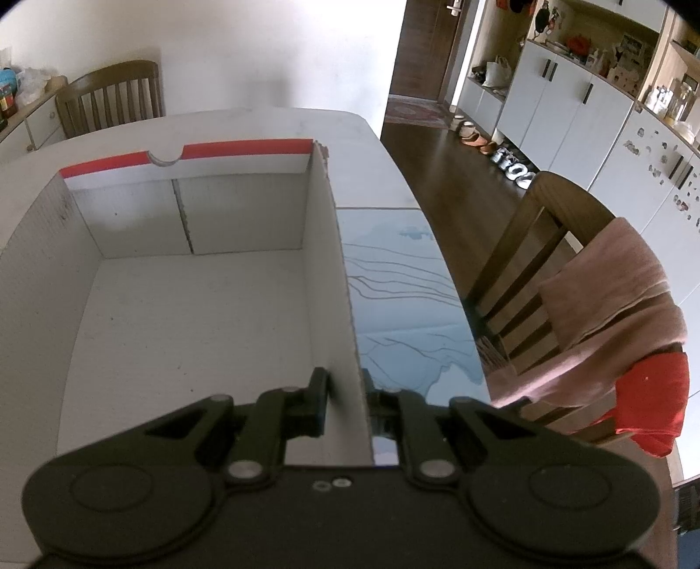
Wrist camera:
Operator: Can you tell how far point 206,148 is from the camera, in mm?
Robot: about 194 mm
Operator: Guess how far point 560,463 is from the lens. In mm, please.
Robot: about 53 mm
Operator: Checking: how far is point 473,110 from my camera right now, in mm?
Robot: about 2332 mm
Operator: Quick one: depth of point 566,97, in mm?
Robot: about 1365 mm
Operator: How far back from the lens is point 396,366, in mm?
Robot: about 241 mm
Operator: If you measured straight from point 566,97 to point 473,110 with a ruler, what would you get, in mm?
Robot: about 1084 mm
